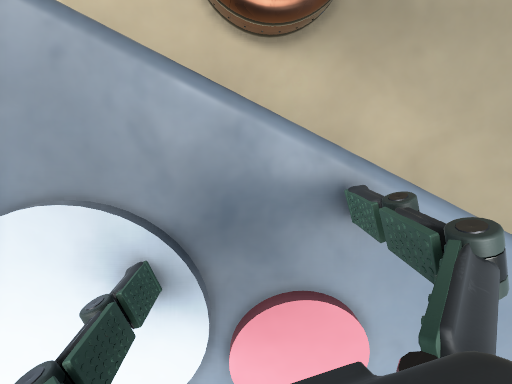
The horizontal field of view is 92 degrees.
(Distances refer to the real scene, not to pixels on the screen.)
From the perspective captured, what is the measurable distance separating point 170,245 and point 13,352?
0.142 m

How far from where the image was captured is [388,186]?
0.569 feet

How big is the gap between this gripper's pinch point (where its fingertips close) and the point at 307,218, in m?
0.044

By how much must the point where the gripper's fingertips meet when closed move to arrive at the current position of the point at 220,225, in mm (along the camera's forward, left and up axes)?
(7, 21, 9)

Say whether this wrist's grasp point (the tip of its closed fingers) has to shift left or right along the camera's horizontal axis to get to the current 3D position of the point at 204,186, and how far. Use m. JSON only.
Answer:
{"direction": "left", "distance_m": 0.031}

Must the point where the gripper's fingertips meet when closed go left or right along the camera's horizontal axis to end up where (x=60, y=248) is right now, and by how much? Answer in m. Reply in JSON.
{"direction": "left", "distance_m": 0.123}

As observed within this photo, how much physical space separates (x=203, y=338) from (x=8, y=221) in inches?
5.87

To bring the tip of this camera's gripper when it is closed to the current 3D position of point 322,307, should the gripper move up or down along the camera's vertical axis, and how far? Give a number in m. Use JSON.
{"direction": "down", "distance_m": 0.052}

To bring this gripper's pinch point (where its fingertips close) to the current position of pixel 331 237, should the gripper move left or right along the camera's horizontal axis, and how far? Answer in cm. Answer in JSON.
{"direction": "right", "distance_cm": 5.9}

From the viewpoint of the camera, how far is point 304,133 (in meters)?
0.165

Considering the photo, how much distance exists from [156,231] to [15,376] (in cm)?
15.7

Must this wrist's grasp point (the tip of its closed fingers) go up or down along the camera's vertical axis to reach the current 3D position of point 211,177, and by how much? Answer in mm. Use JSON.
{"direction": "up", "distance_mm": 43}

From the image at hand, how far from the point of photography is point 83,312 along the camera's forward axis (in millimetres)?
125

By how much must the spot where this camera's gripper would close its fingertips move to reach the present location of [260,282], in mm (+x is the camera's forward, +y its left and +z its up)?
(19, -7, -35)

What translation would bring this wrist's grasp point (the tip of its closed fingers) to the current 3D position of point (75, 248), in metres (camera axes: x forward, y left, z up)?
(-0.006, 0.113, -0.004)

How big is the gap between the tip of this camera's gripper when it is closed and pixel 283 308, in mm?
59

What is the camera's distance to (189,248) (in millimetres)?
177

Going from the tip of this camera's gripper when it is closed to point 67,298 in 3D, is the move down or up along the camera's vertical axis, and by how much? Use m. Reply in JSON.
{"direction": "down", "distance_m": 0.040}

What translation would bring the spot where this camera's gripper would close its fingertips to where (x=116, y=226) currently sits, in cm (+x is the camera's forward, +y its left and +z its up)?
(-0.8, 8.5, 1.1)

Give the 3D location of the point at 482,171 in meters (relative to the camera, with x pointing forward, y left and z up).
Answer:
(1.076, -0.983, 0.089)
